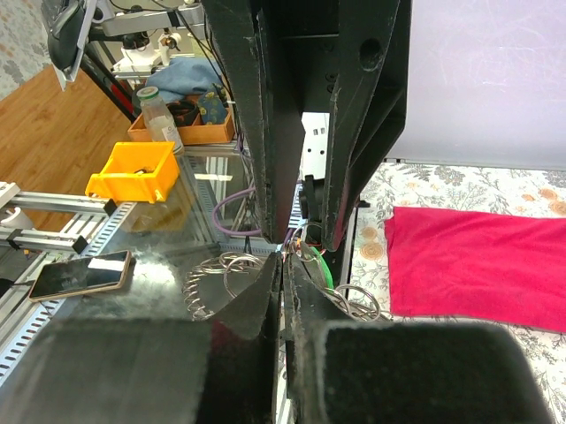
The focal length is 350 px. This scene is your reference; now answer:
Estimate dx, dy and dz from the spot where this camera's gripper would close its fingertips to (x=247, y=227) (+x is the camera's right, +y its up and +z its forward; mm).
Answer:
(-74, -3, 514)

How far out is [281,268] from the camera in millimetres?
126

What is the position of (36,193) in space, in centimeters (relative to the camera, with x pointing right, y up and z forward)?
(-57.2, 5.1, 78.5)

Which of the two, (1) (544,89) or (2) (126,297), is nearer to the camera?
(2) (126,297)

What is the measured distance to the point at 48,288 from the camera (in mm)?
591

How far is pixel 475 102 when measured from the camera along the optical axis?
0.692 meters

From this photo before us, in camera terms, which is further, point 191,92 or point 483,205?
point 191,92

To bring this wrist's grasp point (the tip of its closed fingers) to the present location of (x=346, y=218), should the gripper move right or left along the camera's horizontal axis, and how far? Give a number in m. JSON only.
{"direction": "right", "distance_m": 0.028}

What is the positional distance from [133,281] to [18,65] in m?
1.847

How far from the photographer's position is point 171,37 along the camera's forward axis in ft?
3.931

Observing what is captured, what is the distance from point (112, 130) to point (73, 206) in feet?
5.729

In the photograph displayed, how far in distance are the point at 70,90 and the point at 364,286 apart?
221.4 cm

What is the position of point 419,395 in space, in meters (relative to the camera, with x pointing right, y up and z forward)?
(0.012, -0.016, 0.030)

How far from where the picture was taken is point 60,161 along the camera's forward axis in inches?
72.54

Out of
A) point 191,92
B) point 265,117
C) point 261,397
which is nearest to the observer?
point 261,397

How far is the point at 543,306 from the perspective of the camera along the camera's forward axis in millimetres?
470

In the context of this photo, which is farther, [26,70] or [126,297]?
[26,70]

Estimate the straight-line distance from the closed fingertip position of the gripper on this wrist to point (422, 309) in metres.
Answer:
0.411

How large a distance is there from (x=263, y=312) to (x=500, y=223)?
2.059 feet

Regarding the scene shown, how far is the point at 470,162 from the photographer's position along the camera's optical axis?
0.750 m

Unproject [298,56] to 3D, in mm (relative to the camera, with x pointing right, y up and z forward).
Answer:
(6, 74, 159)

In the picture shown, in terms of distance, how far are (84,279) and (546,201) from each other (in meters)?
0.839

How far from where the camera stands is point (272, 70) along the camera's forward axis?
140mm

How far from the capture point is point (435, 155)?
79.4 cm

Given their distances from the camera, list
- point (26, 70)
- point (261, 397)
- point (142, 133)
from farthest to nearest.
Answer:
1. point (26, 70)
2. point (142, 133)
3. point (261, 397)

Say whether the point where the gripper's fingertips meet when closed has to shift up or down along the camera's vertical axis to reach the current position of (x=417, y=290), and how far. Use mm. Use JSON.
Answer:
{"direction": "down", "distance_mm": 91}

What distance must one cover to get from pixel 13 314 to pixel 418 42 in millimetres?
860
